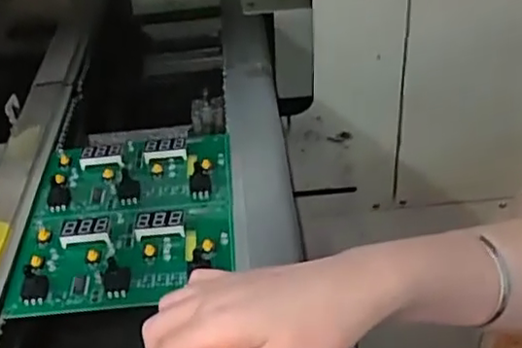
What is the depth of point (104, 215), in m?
0.502
